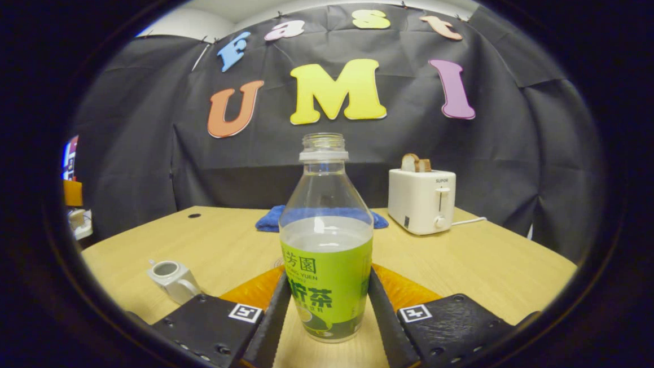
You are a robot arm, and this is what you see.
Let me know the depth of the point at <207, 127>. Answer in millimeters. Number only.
784
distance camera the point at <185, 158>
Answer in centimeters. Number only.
84.4
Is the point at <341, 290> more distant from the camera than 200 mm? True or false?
false
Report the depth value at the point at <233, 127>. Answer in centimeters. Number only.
73.7
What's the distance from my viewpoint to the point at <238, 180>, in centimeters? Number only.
74.0
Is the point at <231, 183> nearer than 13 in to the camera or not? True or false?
false
